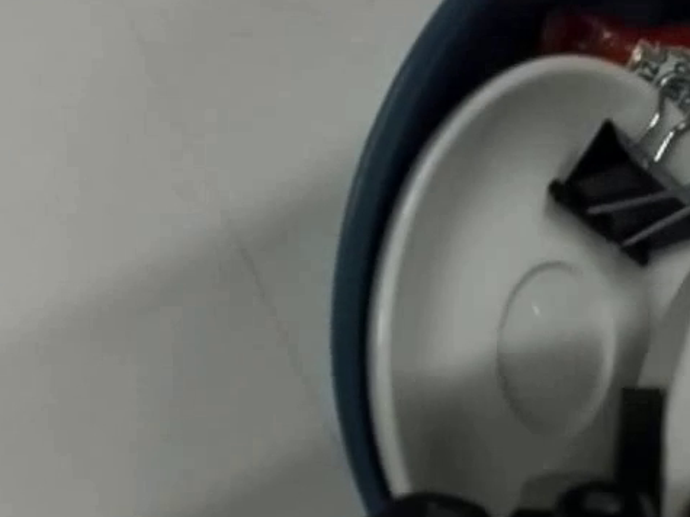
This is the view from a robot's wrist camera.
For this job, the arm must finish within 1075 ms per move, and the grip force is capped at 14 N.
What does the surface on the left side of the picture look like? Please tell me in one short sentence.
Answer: It is a plain, pale grey-white surface with soft shadows across it.
Work out how far the binder clip located at (615,195) is from the camera's viewpoint. Measure in meters. Digits only.
Answer: 0.222
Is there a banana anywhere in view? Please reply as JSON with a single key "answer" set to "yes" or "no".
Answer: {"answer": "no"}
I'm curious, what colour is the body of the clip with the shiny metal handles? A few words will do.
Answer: Black
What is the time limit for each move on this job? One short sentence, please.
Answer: Each move must finish within 1075 ms.
